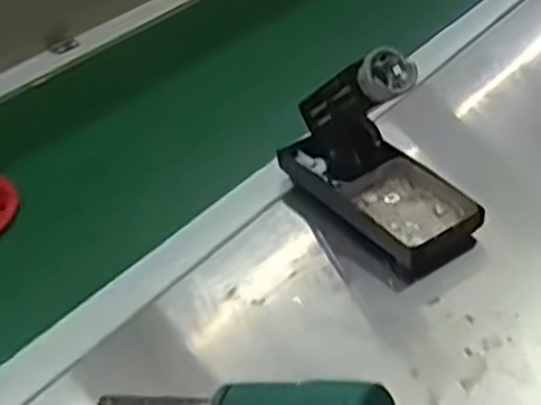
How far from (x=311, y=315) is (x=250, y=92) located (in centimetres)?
84.3

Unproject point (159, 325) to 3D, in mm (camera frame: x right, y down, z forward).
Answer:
(-75, 84, 546)

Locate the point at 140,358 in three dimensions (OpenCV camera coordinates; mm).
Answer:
(-86, 105, 535)

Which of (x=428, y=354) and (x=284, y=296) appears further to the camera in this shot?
(x=284, y=296)

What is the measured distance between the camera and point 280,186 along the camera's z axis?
661 mm

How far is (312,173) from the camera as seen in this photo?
2.111 feet

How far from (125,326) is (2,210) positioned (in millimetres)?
186

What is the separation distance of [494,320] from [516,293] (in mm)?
33

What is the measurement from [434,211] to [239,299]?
167 mm

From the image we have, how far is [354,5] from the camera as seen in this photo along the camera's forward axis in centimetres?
122.8

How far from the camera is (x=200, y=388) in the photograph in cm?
51.6

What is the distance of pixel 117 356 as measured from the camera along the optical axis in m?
0.54

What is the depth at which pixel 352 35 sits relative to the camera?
4.083 ft

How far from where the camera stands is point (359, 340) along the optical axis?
515 mm

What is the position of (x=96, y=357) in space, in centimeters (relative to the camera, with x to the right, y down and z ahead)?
(-11.4, 10.3, 53.4)

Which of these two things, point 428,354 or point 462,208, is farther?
point 462,208

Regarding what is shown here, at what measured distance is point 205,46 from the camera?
1.31 metres

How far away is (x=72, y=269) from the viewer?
1.04 metres

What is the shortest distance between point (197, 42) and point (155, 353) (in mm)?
852

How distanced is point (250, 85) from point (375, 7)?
250mm
